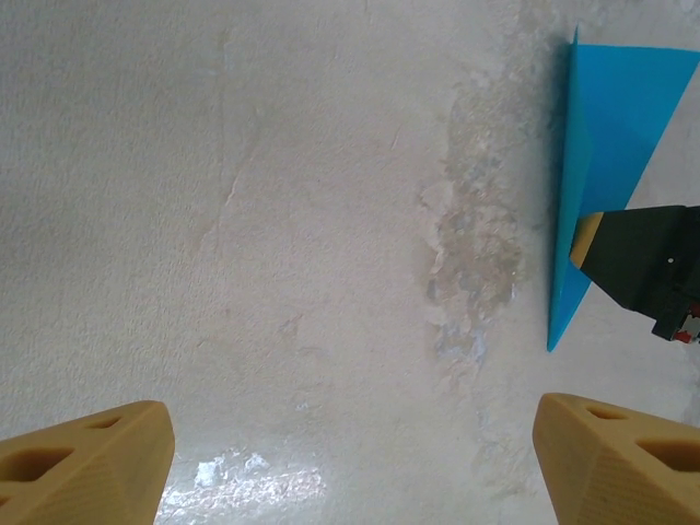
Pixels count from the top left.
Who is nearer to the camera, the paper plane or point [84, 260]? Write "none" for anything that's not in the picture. point [84, 260]
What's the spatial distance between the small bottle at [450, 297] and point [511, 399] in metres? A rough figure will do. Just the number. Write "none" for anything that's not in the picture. none
